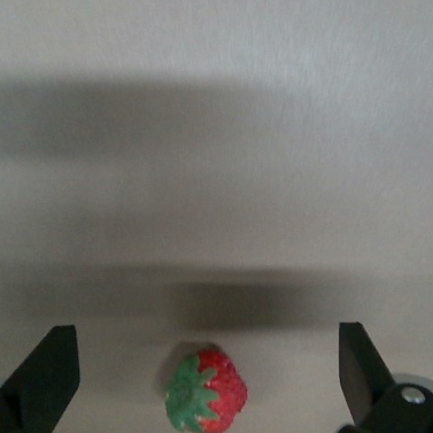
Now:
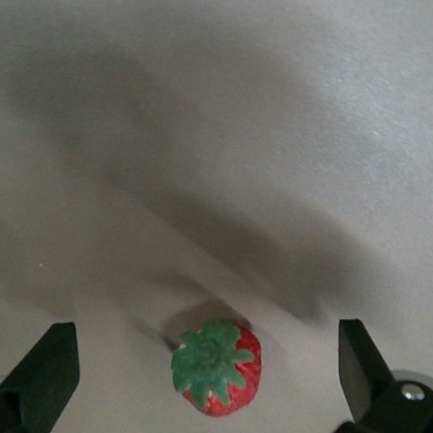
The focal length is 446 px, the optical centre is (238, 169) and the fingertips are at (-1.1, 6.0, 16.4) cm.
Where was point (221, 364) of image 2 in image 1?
[194, 392]
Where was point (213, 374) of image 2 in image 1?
[192, 405]
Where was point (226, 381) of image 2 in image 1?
[205, 403]
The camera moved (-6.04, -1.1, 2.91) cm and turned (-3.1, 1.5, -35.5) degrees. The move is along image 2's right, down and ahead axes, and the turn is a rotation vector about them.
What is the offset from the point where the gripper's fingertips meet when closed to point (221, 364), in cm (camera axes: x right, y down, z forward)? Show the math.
Same point in image 1: (194, 392)
Lens distortion: small
Corrected for the turn = (194, 392) rotated by (3.1, -1.5, 35.5) degrees = (72, 297)
Shift in x = 72 - 221 = -149 px
Pixels from centre = 72 - 238 = -166 px
Depth = (focal length · move right - pixels from centre · move ahead) / shift = (446 · (-6.04) - (-166) · 2.91) / (-149) = (-2693.84 - (-483.06)) / (-149) = -2210.78 / (-149) = 14.8 cm
Right of the camera = (x - centre x) · depth / focal length = (221 - 238) · 14.8 / 446 = -0.6 cm
Down from the camera = (y - centre y) · depth / focal length = (364 - 169) · 14.8 / 446 = 6.5 cm
From the fingertips = (right, down, depth) - fingertips = (-0.6, 6.5, 14.8) - (-1.1, 6.0, 16.4) = (0.5, 0.5, -1.6) cm
Would closing now pinch that exact spot? yes
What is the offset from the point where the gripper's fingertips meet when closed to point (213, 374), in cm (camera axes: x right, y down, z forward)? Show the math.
Same point in image 1: (192, 405)
Lens distortion: small
Corrected for the turn = (192, 405) rotated by (3.1, -1.5, 35.5) degrees = (63, 306)
Shift in x = 63 - 213 = -150 px
Pixels from centre = 63 - 238 = -175 px
Depth = (focal length · move right - pixels from centre · move ahead) / shift = (446 · (-6.04) - (-175) · 2.91) / (-150) = (-2693.84 - (-509.25)) / (-150) = -2184.59 / (-150) = 14.6 cm
Right of the camera = (x - centre x) · depth / focal length = (213 - 238) · 14.6 / 446 = -0.8 cm
Down from the camera = (y - centre y) · depth / focal length = (374 - 169) · 14.6 / 446 = 6.7 cm
From the fingertips = (right, down, depth) - fingertips = (-0.8, 6.7, 14.6) - (-1.1, 6.0, 16.4) = (0.3, 0.7, -1.8) cm
Would closing now pinch that exact spot? yes
